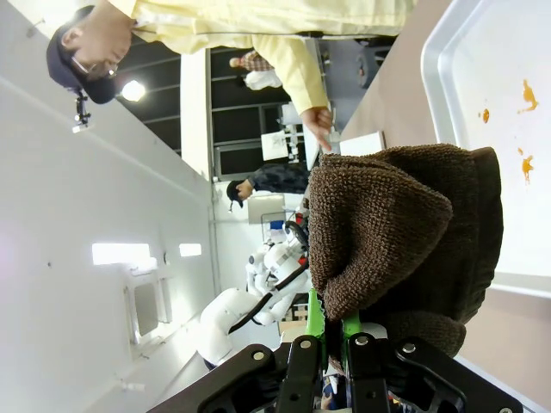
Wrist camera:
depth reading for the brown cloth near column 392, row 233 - 0.10 m.
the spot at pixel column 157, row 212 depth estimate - 3.66 m.
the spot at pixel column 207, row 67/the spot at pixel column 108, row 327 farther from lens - The spot at pixel column 207, row 67.
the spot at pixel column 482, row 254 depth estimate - 0.13 m.
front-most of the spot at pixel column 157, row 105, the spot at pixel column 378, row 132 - The spot at pixel column 378, row 132.
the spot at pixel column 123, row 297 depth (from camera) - 2.56 m.
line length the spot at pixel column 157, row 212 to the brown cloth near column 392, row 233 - 3.83 m.
